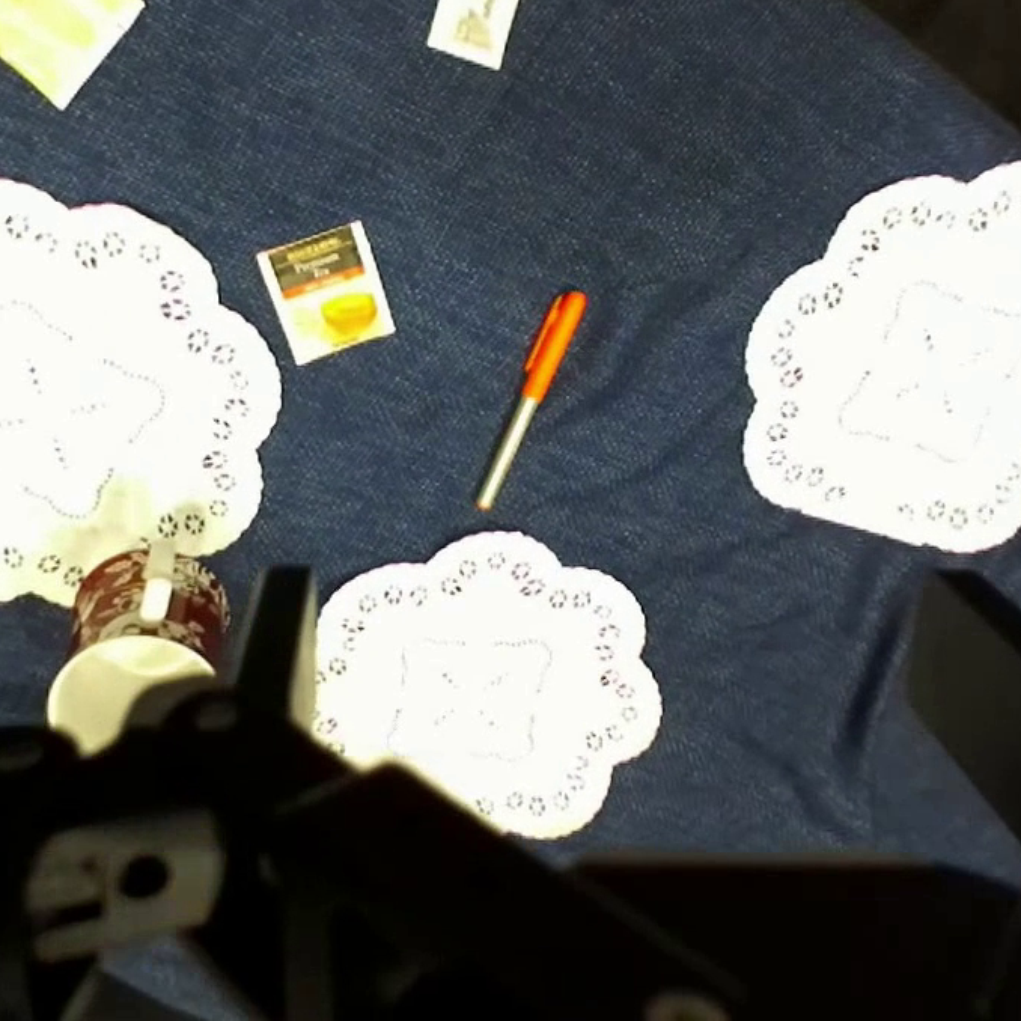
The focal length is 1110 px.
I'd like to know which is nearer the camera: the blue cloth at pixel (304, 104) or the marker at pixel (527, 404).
blue cloth
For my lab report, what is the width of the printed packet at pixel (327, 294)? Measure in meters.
0.057
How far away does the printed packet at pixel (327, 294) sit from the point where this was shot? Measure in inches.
23.1
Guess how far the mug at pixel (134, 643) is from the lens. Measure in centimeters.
56.5
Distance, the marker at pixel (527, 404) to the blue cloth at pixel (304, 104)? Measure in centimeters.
20.4
